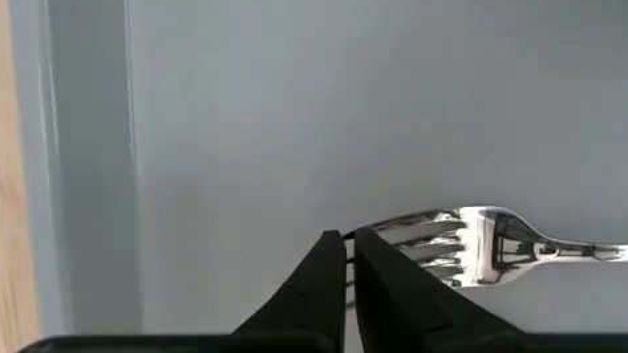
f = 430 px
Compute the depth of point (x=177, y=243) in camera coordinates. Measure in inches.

Around 5.3 in.

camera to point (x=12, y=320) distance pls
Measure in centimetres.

Its depth is about 14.1 cm.

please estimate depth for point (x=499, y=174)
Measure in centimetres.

It's roughly 12.7 cm from the lens.

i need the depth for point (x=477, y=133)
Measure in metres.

Maybe 0.126 m.

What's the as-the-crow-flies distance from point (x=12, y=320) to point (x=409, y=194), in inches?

Roughly 5.4 in in a straight line.

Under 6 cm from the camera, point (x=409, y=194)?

no

